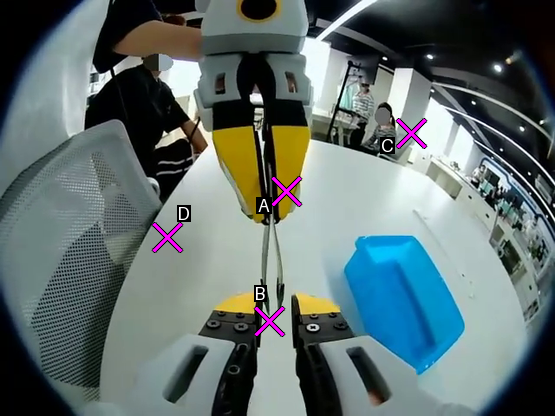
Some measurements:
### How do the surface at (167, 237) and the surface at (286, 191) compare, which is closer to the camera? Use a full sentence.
In this photo, of the surface at (167, 237) and the surface at (286, 191), the one closer to the camera is the surface at (286, 191).

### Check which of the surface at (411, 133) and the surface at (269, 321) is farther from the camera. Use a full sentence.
Of the surface at (411, 133) and the surface at (269, 321), the camera is farther from the surface at (411, 133).

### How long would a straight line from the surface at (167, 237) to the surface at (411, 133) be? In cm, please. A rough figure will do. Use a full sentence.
The estimated distance from the surface at (411, 133) to the surface at (167, 237) is 477 cm.

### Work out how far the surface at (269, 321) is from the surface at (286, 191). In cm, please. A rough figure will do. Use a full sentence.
The segment joining the surface at (269, 321) and the surface at (286, 191) has a length of 13 cm.

